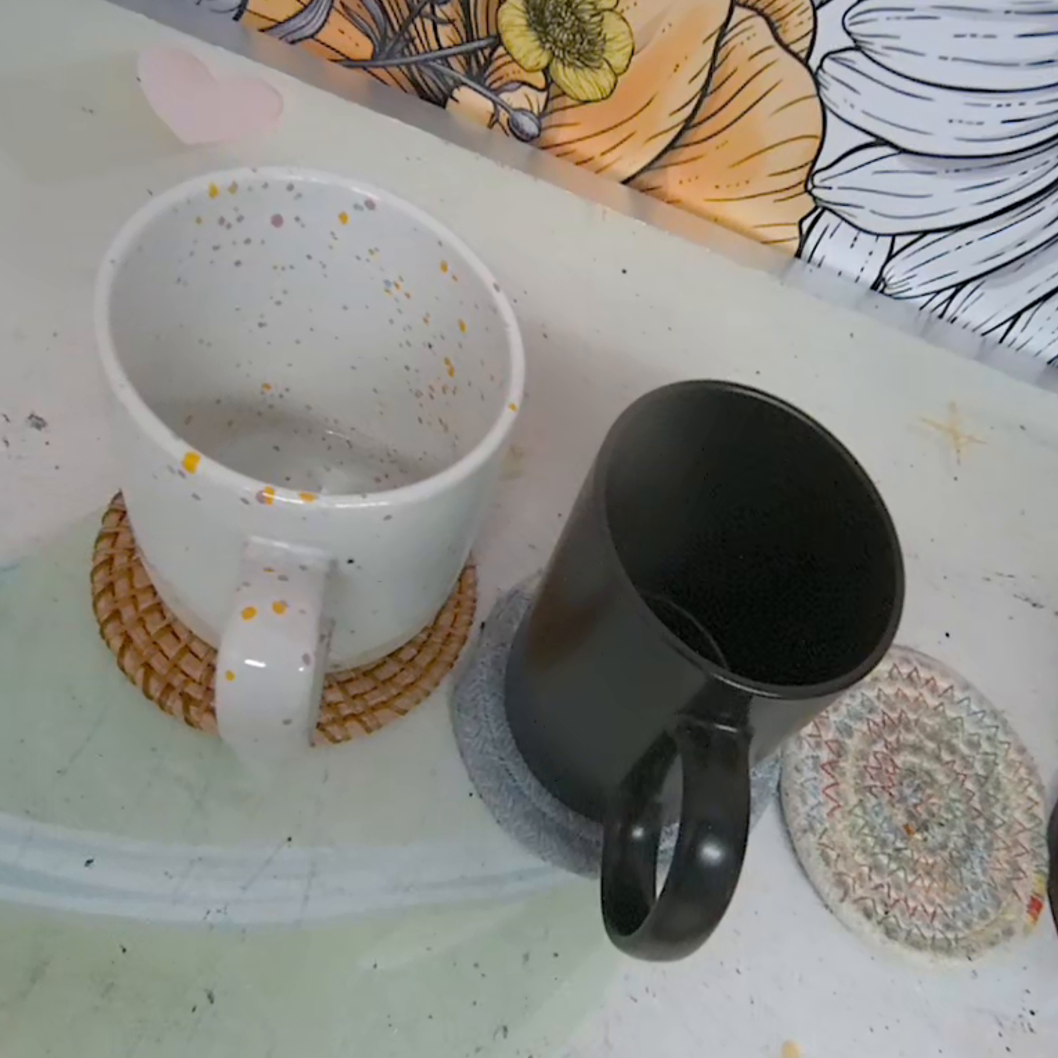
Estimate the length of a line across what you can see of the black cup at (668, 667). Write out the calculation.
True size ~ 12.0 cm
Endpoints: (578, 812), (820, 425)
Size in pixels = sqrt((820 - 578)**2 + (812 - 425)**2) = 456 px
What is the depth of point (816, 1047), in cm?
27.5
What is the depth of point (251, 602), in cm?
17.8
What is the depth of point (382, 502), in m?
0.189
